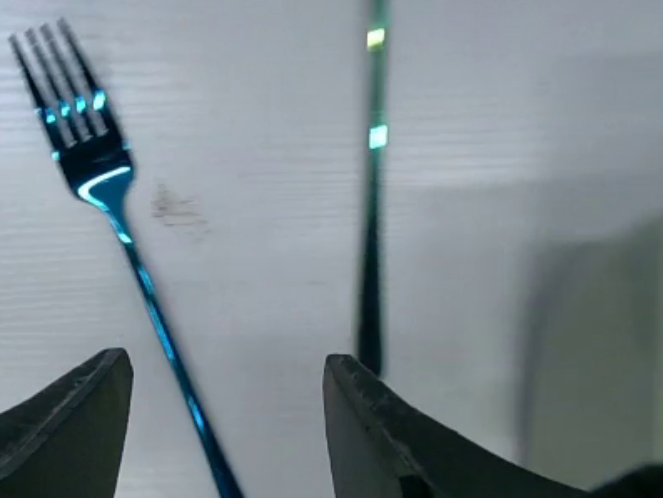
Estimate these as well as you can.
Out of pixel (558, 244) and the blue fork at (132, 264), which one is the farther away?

pixel (558, 244)

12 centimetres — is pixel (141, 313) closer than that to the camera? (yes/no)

no

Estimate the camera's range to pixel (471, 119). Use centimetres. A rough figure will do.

25

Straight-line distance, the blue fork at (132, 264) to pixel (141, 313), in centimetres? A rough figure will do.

2

